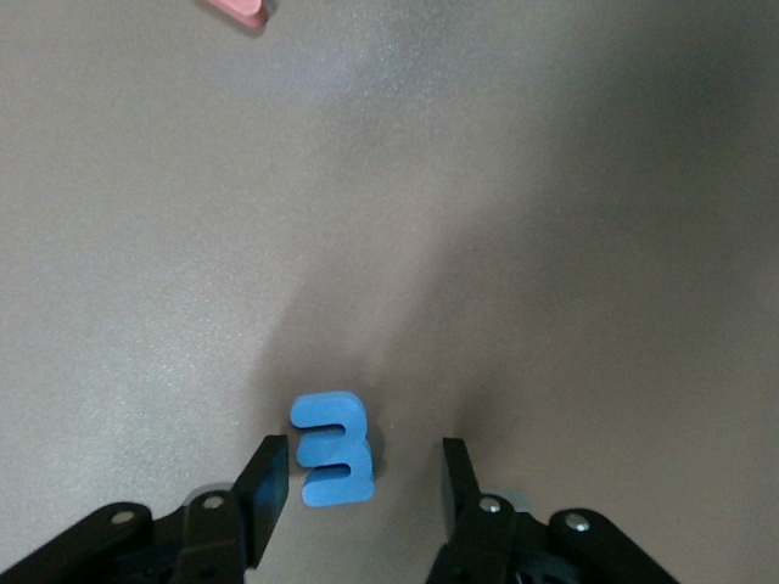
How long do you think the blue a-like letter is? 3.7 cm
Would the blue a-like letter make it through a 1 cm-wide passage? No
